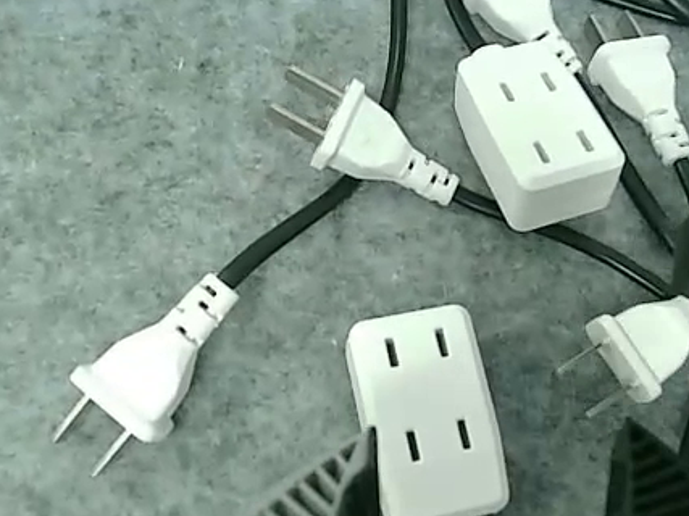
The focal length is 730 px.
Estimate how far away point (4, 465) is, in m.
0.150
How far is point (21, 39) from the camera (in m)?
0.171
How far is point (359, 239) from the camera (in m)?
0.166
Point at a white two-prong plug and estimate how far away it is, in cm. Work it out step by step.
Position in the image: (643, 344)
Endpoints: (596, 318), (670, 375)
Size in pixels = √((670 - 596)² + (375 - 318)²) = 93 px
Actual size ≈ 2.0 cm
Depth = focal length × actual size / size in pixels = 730 × 2.0 / 93 = 15.7 cm
